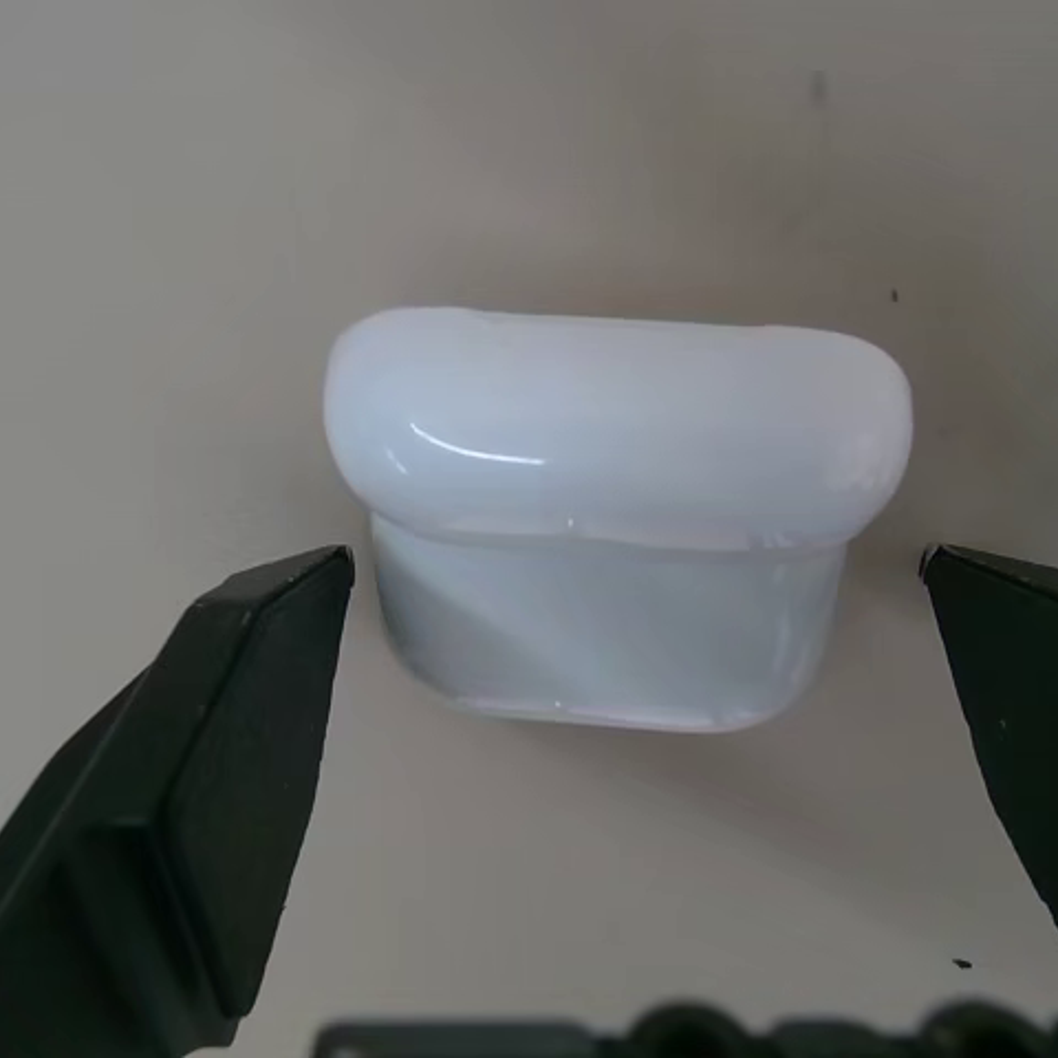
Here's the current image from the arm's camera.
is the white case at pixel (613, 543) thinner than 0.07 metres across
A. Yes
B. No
A

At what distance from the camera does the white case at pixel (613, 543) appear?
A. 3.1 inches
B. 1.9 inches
A

